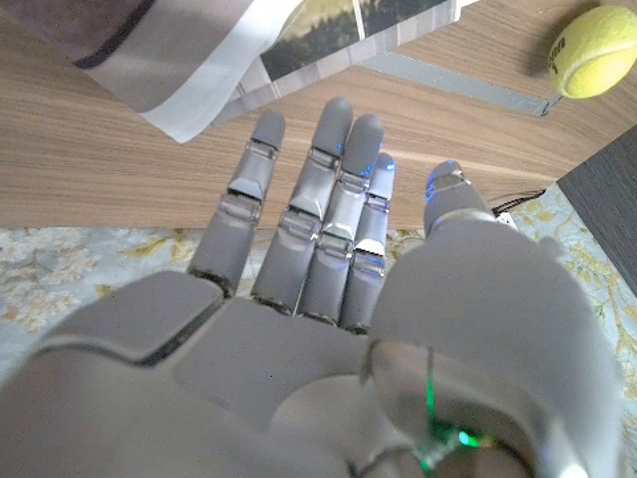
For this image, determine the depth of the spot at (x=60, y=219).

35.9 centimeters

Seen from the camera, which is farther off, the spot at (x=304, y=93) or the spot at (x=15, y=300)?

the spot at (x=15, y=300)

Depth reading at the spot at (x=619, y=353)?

51.1 centimeters

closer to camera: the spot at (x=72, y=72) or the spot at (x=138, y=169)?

the spot at (x=72, y=72)

